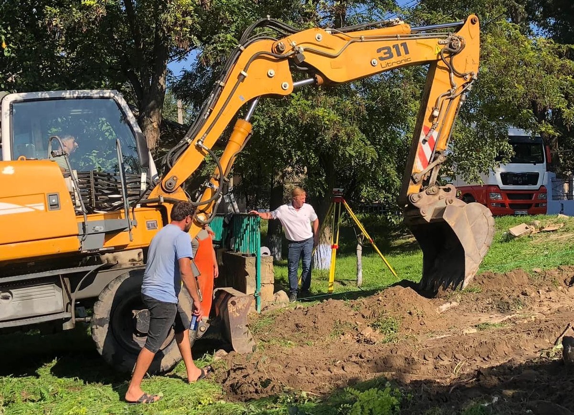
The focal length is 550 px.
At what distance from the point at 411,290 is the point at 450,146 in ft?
20.5

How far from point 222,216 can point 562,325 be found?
21.7ft

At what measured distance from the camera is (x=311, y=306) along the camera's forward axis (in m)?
8.01

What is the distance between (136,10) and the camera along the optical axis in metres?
10.4

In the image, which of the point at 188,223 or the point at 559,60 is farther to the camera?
the point at 559,60

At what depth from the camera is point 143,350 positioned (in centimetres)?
507

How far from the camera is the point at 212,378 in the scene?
5.59 m

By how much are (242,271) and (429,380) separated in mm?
4390

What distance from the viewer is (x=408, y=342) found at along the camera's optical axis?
6.18 meters

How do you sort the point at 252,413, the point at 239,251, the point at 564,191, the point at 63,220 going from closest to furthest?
the point at 252,413, the point at 63,220, the point at 239,251, the point at 564,191

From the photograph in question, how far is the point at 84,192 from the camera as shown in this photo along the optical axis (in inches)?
228

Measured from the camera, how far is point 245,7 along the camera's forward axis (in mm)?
10812

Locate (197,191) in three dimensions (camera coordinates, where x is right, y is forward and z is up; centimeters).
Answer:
(-106, 651, 19)

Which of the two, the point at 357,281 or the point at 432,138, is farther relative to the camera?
the point at 357,281

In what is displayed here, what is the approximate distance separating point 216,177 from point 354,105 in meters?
5.43

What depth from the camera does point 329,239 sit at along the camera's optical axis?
13164 millimetres

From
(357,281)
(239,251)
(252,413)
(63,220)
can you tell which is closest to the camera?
(252,413)

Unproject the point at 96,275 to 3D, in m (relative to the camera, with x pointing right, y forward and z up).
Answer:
(-2.06, 5.91, -0.73)

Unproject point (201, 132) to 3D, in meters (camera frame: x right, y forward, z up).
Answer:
(-0.98, 6.27, 0.86)

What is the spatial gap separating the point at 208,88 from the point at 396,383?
33.4 ft

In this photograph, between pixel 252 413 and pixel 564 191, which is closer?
pixel 252 413

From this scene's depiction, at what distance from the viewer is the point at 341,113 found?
1091cm

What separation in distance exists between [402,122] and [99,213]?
7667 millimetres
